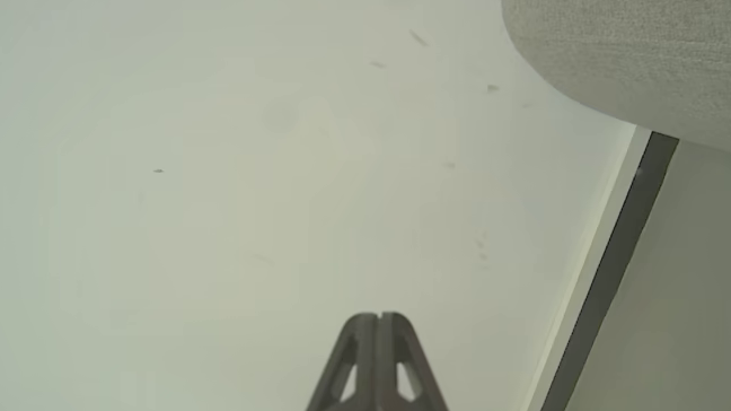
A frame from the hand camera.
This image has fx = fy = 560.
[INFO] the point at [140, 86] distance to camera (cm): 59.6
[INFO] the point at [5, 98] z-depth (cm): 58.4
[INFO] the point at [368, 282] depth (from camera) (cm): 69.1
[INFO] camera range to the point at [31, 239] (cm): 62.8
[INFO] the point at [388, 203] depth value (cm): 66.2
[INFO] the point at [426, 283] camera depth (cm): 69.9
